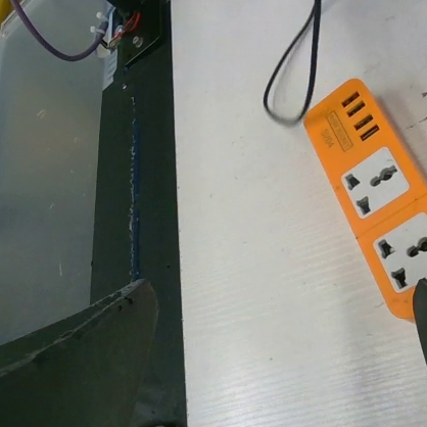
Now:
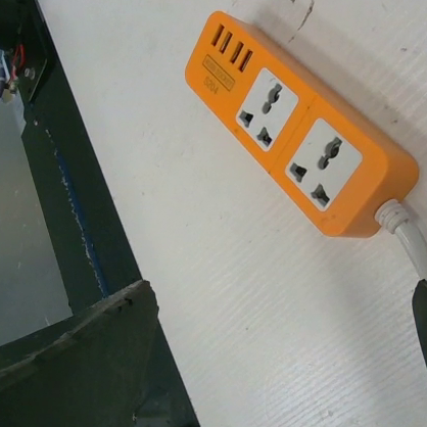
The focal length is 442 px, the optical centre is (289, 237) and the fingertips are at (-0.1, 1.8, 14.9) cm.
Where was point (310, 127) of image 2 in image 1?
[411, 216]
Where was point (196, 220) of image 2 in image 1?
[257, 242]
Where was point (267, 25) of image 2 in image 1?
[391, 104]
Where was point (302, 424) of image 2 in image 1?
out of view
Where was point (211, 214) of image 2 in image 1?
[275, 243]
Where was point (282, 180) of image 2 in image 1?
[368, 249]
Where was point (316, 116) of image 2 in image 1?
[421, 209]
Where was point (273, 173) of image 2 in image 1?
[360, 239]
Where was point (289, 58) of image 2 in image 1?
[406, 145]
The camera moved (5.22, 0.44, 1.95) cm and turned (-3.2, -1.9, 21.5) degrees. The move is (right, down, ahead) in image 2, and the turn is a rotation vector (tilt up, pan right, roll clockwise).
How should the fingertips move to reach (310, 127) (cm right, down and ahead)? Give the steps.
Match in image 1: (411, 216)
Lens distortion: small
Without the rotation = (411, 216) rotated by (3.2, 1.9, -21.5) degrees = (406, 145)
Disparity in x = 406 - 310 = 96 px
Pixels from centre = 406 - 289 = 117 px
Depth = (focal length · move right - pixels from centre · move ahead) / disparity = (442 · 5.22 - 117 · 1.95) / 96 = (2307.24 - 228.15) / 96 = 2079.09 / 96 = 21.7 cm
Right of the camera = (x - centre x) · depth / focal length = (310 - 289) · 21.7 / 442 = 1.0 cm
Down from the camera = (y - centre y) · depth / focal length = (127 - 237) · 21.7 / 442 = -5.4 cm
Offset = (right, down, depth) - fingertips = (1.0, -5.4, 21.7) - (-0.1, 1.8, 14.9) = (1.1, -7.2, 6.8) cm
Between the fingers? no
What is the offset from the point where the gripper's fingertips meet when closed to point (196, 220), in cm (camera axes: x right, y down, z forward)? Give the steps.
Match in image 1: (257, 242)
Lens distortion: small
Without the rotation = (257, 242) rotated by (3.2, 1.9, -21.5) degrees = (271, 227)
Disparity in x = 271 - 196 = 75 px
Pixels from centre = 271 - 289 = -18 px
Depth = (focal length · move right - pixels from centre · move ahead) / disparity = (442 · 5.22 - (-18) · 1.95) / 75 = (2307.24 - (-35.1)) / 75 = 2342.34 / 75 = 31.2 cm
Right of the camera = (x - centre x) · depth / focal length = (196 - 289) · 31.2 / 442 = -6.6 cm
Down from the camera = (y - centre y) · depth / focal length = (220 - 237) · 31.2 / 442 = -1.2 cm
Offset = (right, down, depth) - fingertips = (-6.6, -1.2, 31.2) - (-0.1, 1.8, 14.9) = (-6.5, -3.0, 16.3) cm
Between the fingers? no
